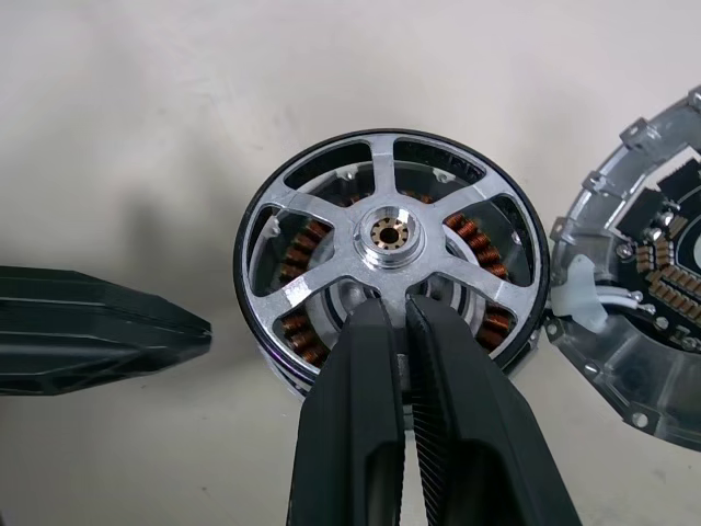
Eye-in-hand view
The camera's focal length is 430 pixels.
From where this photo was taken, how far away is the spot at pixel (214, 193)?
18.0 centimeters
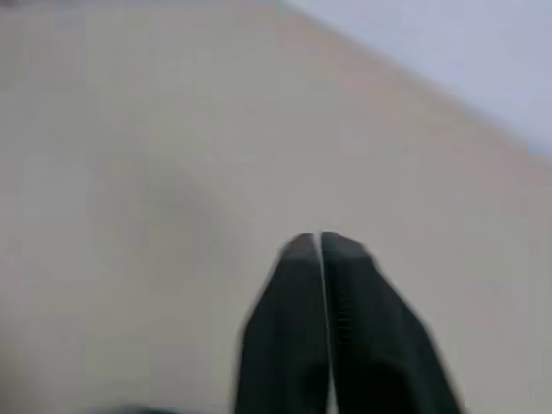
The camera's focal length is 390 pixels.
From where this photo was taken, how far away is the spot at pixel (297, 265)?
7.6 centimeters
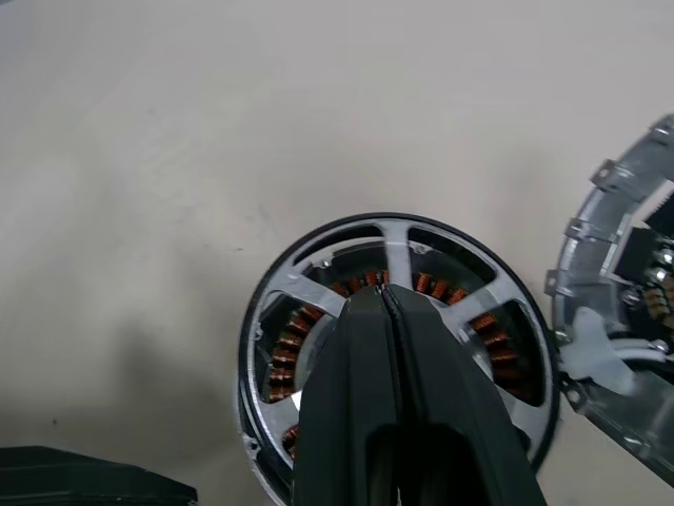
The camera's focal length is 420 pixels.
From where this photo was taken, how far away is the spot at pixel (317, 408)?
6.1 centimeters
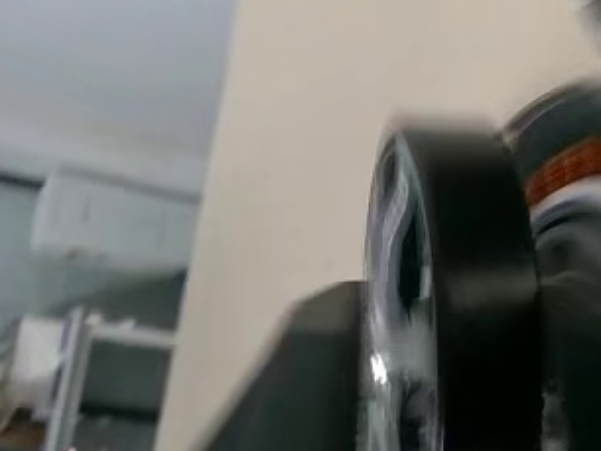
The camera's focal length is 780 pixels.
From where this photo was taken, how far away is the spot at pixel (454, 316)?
8.4 centimeters
